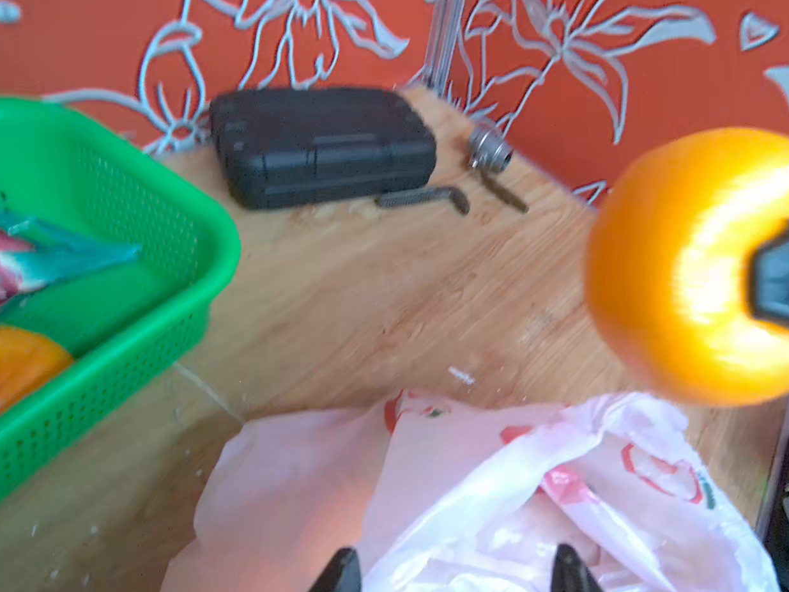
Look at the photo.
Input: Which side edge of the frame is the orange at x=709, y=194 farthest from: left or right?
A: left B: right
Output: A
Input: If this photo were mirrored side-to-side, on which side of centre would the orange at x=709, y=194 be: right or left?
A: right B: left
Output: B
